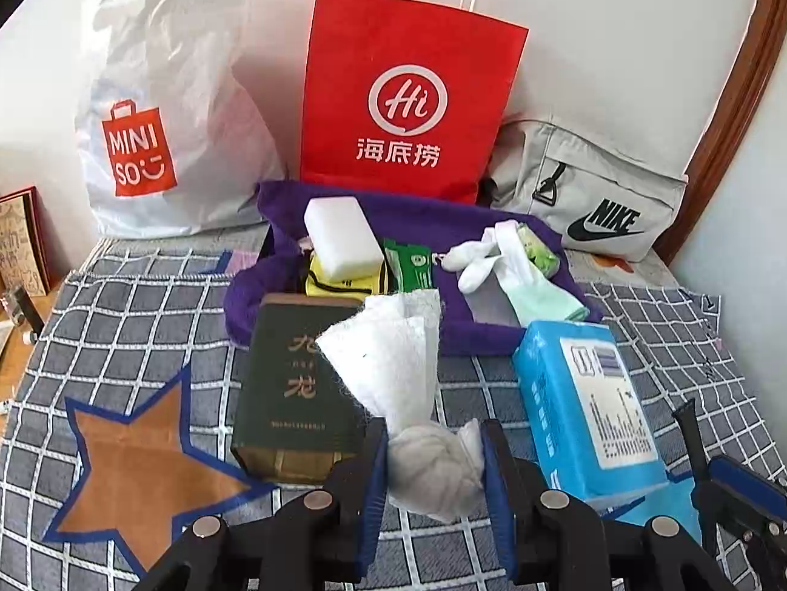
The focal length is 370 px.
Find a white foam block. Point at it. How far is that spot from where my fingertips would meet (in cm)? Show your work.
Where the fingertips would meet: pixel (433, 432), depth ≈ 13.1 cm
White foam block: pixel (347, 248), depth ≈ 31.2 cm
Ahead = object depth - fingertip depth = 31.2 - 13.1 = 18.1 cm
Right of the fingertips ≈ -7.5 cm
Down from the fingertips ≈ -11.0 cm
Total distance = √(ahead² + right² + down²) = √(18.1² + (-7.5)² + (-11.0)²) = 22.5 cm
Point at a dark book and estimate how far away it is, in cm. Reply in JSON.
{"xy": [296, 418], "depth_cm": 19.5}
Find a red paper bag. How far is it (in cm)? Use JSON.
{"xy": [408, 84], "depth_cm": 32.8}
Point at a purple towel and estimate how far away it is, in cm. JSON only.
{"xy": [404, 218], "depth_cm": 43.6}
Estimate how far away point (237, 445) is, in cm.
17.8
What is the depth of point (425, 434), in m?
0.11
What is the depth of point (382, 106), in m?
0.34
